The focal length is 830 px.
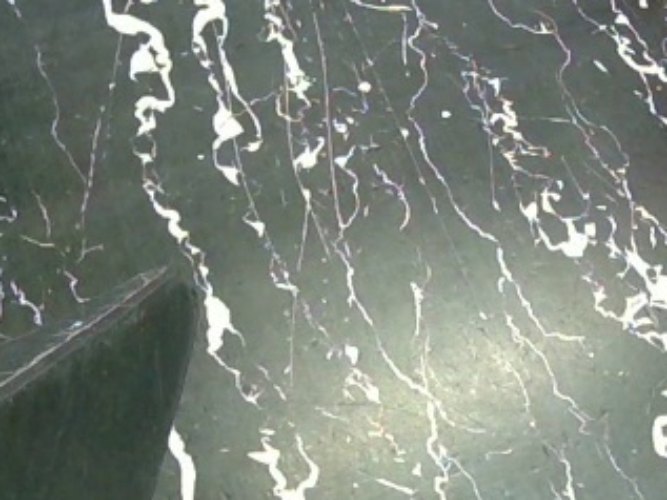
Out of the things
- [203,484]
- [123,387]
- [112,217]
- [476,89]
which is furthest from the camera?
[476,89]

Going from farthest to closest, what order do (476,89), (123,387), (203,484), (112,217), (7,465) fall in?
(476,89) > (112,217) > (203,484) > (123,387) > (7,465)

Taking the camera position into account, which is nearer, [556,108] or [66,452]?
[66,452]

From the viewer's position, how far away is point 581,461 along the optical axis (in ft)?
1.304

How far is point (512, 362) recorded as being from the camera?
414 millimetres

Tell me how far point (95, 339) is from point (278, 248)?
12.57 inches

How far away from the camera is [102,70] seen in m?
0.470

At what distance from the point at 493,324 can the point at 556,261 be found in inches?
1.98

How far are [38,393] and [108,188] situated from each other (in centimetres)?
35.7

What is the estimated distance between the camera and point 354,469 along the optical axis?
398mm

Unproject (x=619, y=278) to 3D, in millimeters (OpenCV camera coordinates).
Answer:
(153, 16, 429)

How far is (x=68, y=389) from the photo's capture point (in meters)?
0.108

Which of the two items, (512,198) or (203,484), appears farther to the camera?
(512,198)

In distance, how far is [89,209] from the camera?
1.448ft

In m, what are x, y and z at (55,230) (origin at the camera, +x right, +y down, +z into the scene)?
(-0.138, -0.011, 0.437)

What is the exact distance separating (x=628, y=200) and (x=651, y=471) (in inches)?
5.72

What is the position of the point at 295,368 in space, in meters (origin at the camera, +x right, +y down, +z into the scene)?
(-0.017, 0.057, 0.414)

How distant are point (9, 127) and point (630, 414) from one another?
35.5cm

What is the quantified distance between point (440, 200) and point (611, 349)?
0.390 ft

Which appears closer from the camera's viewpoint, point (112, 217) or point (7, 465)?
point (7, 465)

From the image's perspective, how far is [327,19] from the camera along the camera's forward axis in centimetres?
48.3

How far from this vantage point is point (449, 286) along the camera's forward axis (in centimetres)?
42.8

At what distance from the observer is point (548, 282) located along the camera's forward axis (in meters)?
0.428
